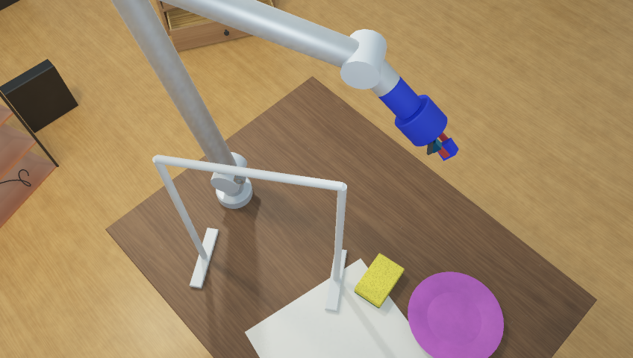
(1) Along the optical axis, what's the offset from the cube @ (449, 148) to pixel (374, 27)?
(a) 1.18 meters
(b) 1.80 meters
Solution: b
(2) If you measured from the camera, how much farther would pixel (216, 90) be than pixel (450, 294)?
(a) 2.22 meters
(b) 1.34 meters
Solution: b
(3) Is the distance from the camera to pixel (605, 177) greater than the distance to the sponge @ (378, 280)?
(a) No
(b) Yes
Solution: b
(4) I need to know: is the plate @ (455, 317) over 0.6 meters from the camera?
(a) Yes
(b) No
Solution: a
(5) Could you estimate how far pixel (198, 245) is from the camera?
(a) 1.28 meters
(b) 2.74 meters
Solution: a
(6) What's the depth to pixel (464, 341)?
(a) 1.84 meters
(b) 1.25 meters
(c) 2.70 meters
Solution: b
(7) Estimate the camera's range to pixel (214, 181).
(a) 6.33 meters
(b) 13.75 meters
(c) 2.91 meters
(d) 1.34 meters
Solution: d
